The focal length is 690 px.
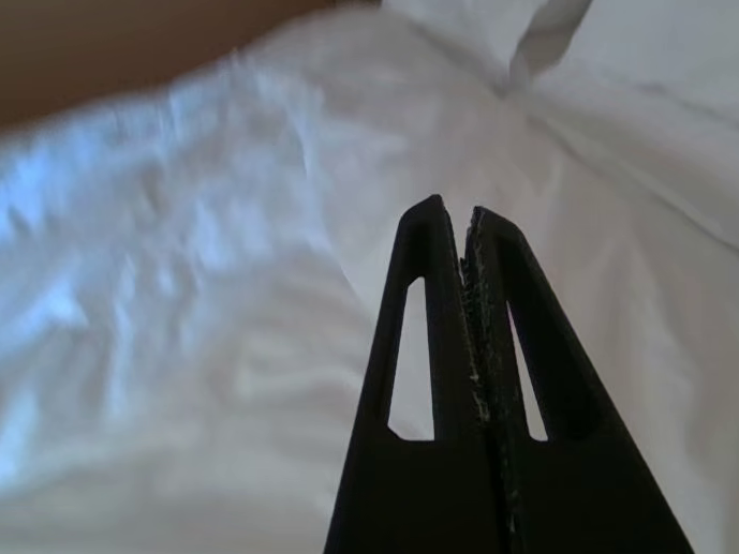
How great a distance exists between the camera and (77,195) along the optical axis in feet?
4.165

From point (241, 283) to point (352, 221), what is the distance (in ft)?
0.513

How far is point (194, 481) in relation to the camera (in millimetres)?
557

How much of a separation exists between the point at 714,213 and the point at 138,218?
0.820 metres

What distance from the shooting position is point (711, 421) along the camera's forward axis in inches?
15.19

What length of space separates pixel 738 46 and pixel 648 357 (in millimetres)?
457

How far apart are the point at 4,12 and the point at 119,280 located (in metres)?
1.629

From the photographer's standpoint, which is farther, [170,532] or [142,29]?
[142,29]

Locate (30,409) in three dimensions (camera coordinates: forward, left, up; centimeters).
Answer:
(74.9, 34.9, -13.7)

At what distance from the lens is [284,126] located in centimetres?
122.2

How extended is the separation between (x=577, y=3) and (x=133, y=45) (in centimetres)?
168.4

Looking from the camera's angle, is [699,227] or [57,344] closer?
[699,227]

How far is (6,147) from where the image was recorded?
1.641m

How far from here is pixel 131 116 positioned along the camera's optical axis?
1.583 metres

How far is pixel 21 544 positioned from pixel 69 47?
2.051 metres

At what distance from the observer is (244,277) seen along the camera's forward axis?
2.699 ft

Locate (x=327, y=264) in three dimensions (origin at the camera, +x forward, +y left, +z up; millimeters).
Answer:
(775, 45, 14)

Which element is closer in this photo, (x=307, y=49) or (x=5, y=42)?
(x=307, y=49)

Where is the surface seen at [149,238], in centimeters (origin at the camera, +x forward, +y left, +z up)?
(102.6, 31.4, 5.6)

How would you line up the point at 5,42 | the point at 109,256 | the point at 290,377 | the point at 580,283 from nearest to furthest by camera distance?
the point at 580,283
the point at 290,377
the point at 109,256
the point at 5,42

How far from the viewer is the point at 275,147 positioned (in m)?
1.153

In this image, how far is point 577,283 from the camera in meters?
0.497

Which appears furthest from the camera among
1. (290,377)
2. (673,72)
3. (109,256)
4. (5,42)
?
(5,42)
